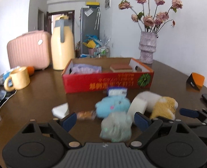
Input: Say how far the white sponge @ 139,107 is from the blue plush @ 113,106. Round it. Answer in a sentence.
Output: I get 6 cm.
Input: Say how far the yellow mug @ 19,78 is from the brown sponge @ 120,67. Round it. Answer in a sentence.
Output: I get 49 cm.
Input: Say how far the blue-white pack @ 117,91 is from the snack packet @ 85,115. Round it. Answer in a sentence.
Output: I get 11 cm.
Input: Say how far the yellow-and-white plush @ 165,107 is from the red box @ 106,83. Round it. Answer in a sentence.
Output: I get 21 cm.
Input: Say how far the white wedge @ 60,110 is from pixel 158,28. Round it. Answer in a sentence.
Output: I get 78 cm.
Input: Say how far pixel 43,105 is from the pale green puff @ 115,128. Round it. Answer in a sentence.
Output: I get 24 cm.
